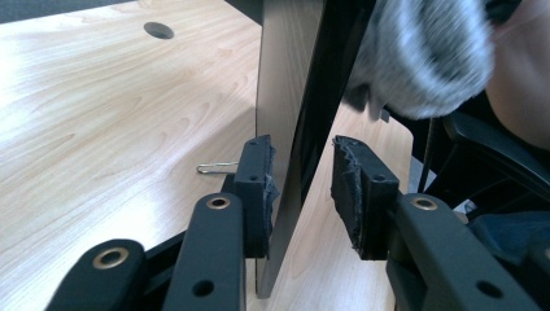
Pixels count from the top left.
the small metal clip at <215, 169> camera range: 35.0 cm.
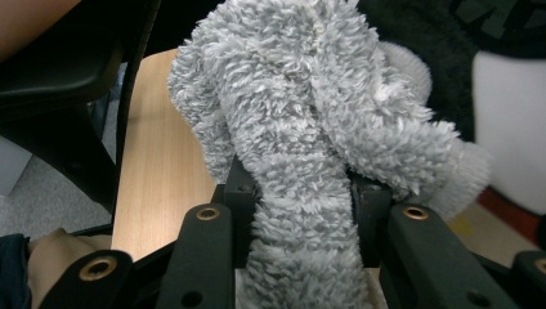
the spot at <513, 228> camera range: 20.3 cm.
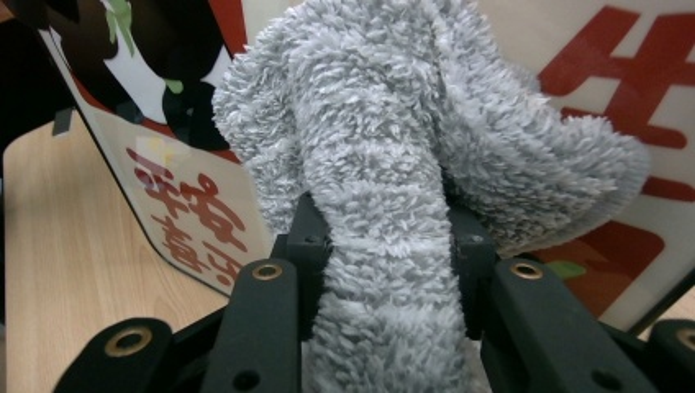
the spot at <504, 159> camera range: 7.8 cm.
